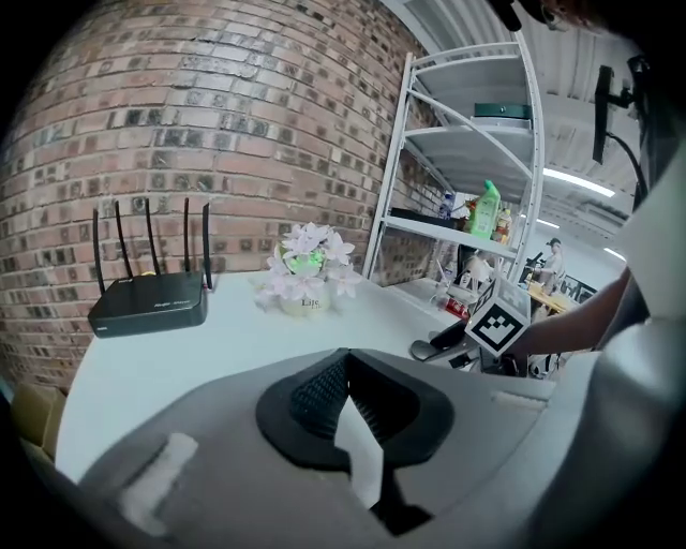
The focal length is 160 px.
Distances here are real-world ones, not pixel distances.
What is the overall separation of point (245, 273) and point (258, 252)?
83mm

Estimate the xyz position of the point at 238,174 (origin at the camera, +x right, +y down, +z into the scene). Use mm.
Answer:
(-312, -276, 381)

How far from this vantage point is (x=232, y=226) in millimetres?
425

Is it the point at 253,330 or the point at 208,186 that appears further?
the point at 208,186

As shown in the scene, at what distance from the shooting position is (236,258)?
0.466 metres

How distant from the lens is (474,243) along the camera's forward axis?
1.534ft

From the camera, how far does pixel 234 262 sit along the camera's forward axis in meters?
0.464

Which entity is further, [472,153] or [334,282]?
[472,153]

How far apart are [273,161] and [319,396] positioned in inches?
22.72

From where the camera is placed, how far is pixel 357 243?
77.9 cm

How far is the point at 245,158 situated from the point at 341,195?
1.218 ft

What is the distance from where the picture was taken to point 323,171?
1.766 feet

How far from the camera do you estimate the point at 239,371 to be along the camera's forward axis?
192mm

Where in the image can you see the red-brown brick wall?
(213, 107)

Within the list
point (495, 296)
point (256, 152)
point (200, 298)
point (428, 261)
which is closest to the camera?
point (495, 296)

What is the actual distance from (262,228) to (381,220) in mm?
507

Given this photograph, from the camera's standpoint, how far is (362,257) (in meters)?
0.839

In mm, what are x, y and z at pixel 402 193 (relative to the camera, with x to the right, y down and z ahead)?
(323, -433, 853)
